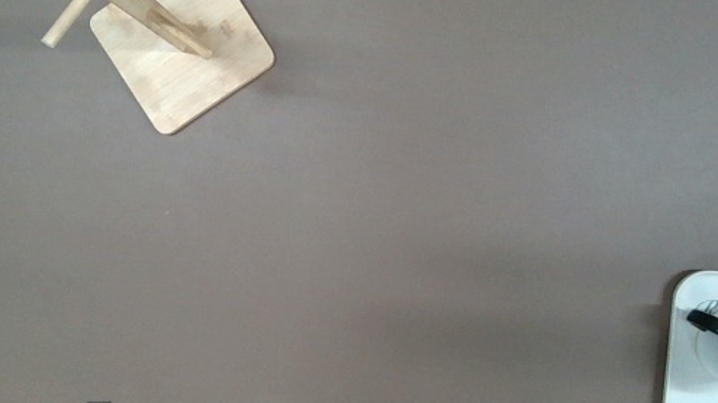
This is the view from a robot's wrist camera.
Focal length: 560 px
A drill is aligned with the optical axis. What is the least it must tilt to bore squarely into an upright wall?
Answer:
about 87 deg
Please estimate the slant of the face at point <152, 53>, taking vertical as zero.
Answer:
about 89 deg
